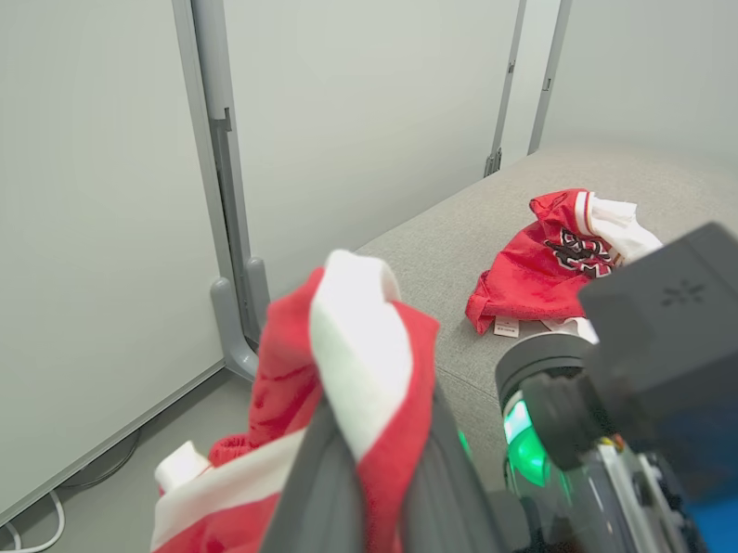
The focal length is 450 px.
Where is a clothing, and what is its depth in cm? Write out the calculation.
Pixel: (584, 238)
Opposite edges: (476, 328), (619, 202)
Apparent span = √((619 − 476)² + (328 − 202)²) = 191 px
Real span ≈ 20.7 cm
Depth = focal length × real span ÷ apparent span = 450 × 20.7 ÷ 191 = 48.8 cm
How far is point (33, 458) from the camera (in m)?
0.584
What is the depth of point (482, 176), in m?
1.493
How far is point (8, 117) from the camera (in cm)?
43.9
